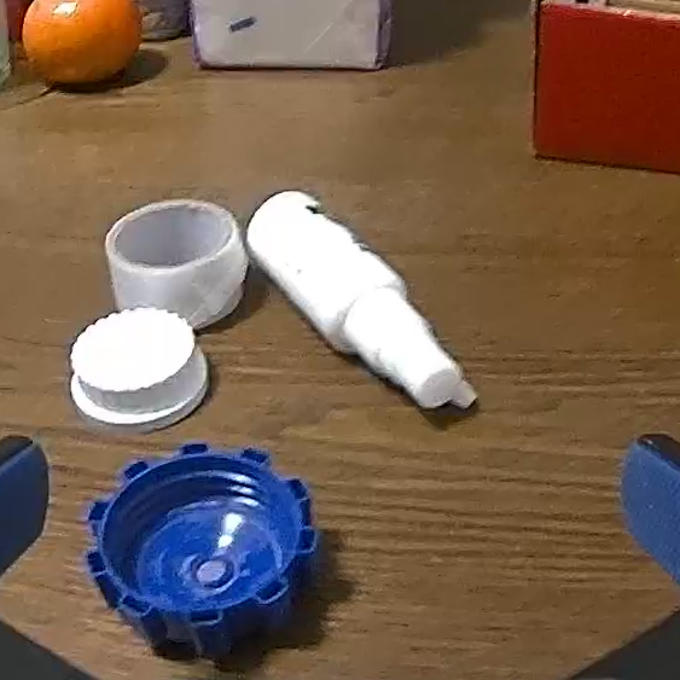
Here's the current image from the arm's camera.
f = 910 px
**If the robot picked up the blue cap at (x=204, y=562), would it need to carry it left or right to reach the white spray bottle?**
right

**Keeping the camera still, which direction would the white cap at (x=139, y=365) have to move to be centred left-to-right in the image? Answer left or right.**
right

**quick one: in the image, would the white spray bottle go down or up to get to the blue cap at (x=204, y=562)?**
down

**In the robot's view, is the white cap at (x=139, y=365) narrower than 10 centimeters? Yes or no?**
Yes.

**As seen in the frame, should the white cap at (x=139, y=365) be carried up or down to reach the blue cap at (x=204, y=562)?**
down

